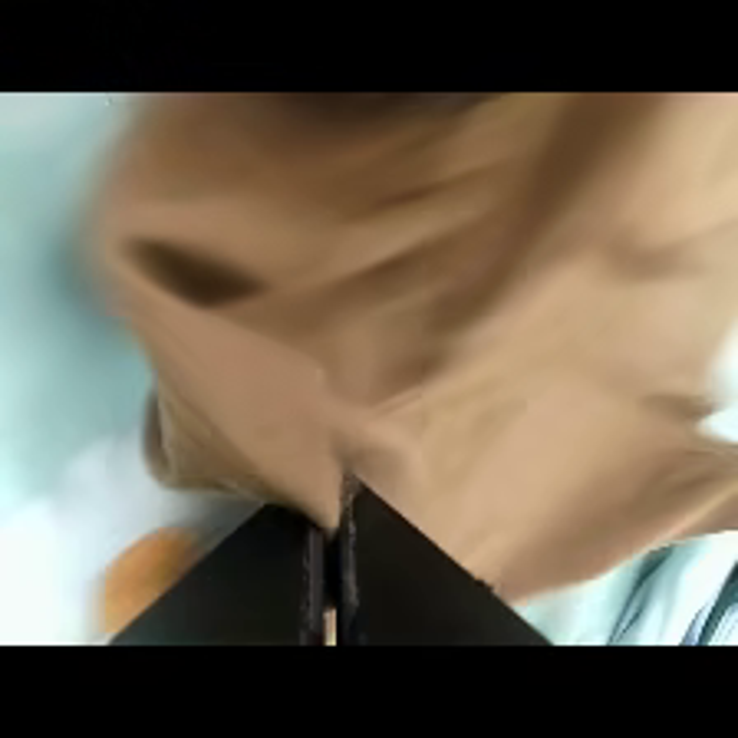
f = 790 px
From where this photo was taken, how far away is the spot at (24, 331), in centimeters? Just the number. 20.0
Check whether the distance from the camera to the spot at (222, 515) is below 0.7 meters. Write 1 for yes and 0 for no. 1
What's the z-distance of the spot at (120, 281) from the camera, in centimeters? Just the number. 21.1
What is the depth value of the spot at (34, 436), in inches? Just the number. 8.5
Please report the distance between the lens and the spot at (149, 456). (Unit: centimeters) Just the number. 25.1
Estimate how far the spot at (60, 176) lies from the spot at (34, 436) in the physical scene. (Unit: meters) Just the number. 0.071
